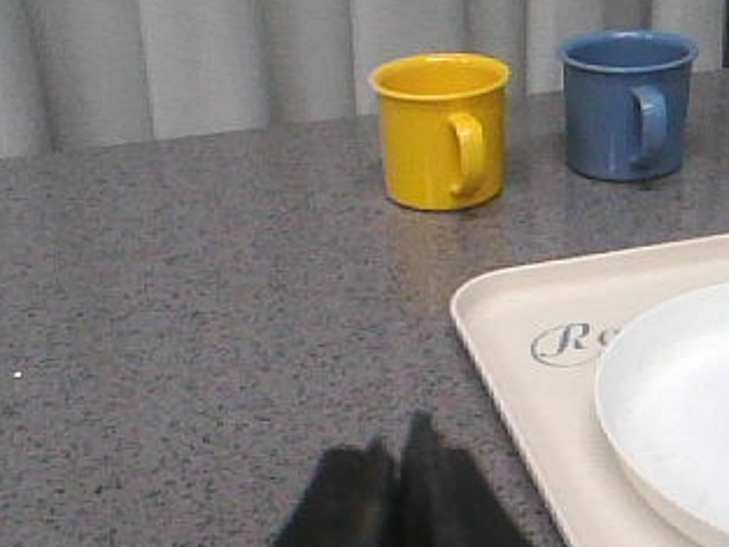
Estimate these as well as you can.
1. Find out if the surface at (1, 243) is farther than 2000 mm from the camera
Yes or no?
No.
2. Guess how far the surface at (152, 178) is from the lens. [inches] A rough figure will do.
28 in.
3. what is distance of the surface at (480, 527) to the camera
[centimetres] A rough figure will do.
10 cm.
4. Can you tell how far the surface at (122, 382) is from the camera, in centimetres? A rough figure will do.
49 cm.
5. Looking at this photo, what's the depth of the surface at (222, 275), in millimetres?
581 mm.
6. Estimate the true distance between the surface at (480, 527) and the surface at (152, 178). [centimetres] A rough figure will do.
63 cm.
